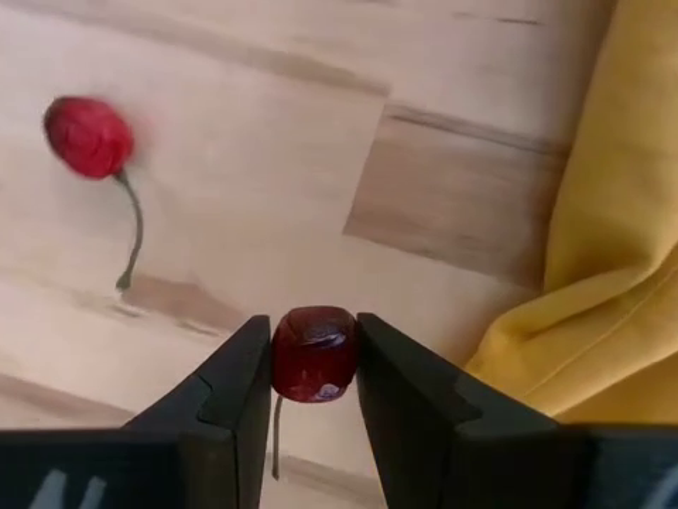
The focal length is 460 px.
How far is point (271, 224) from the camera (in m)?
0.14
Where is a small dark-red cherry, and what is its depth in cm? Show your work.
Pixel: (311, 352)
Endpoints: (276, 392), (345, 392)
Span in pixels = 345 - 276 = 69 px
Actual span ≈ 1.5 cm
Distance from the camera = focal length · actual span / span in pixels = 460 · 1.5 / 69 = 10.0 cm
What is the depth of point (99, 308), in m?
0.16
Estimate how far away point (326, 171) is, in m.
0.13
